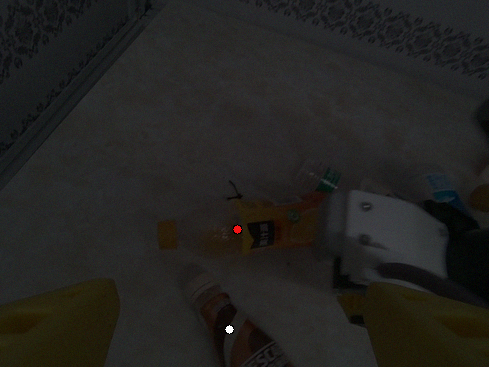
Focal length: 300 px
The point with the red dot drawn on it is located 8 inches from the end effector's fingertips.
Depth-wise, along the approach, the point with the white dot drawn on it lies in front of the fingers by 4 inches.
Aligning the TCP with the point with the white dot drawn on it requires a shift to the left.
